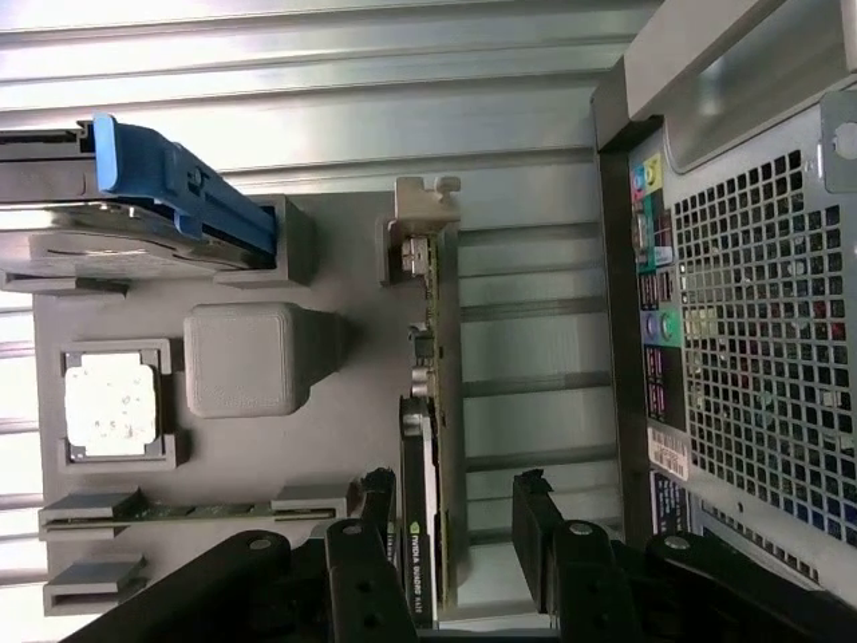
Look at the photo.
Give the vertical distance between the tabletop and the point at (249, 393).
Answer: It's 148 millimeters up.
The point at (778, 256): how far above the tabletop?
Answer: Its height is 118 millimeters.
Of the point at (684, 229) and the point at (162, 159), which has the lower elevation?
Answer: It's the point at (684, 229).
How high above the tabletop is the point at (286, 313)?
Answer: It's 146 millimeters up.
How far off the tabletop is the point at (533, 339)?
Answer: It's 0 millimeters up.
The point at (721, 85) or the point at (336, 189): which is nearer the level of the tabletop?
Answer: It's the point at (336, 189).
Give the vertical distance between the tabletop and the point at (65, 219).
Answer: Its height is 152 millimeters.
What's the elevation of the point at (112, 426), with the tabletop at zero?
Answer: It's 25 millimeters up.
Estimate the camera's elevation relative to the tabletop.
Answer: It's 278 millimeters up.
